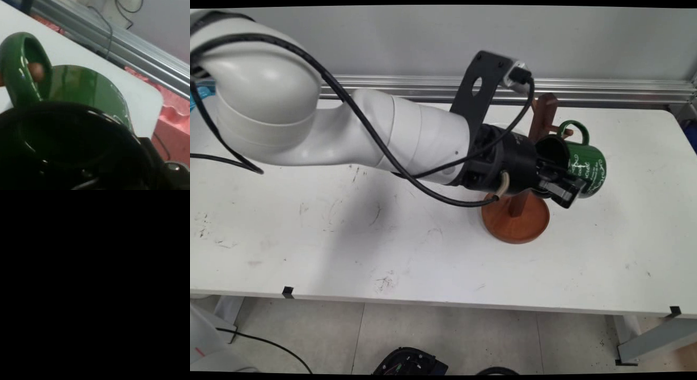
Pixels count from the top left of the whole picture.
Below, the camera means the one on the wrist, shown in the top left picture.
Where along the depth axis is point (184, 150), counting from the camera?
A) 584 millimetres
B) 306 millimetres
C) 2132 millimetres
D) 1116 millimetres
D
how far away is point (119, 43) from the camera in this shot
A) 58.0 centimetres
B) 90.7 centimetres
B
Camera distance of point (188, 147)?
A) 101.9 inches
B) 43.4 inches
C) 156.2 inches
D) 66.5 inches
B
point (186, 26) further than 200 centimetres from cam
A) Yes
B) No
B
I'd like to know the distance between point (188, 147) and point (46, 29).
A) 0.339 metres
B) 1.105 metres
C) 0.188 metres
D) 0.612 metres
D
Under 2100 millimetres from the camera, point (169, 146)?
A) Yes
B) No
A
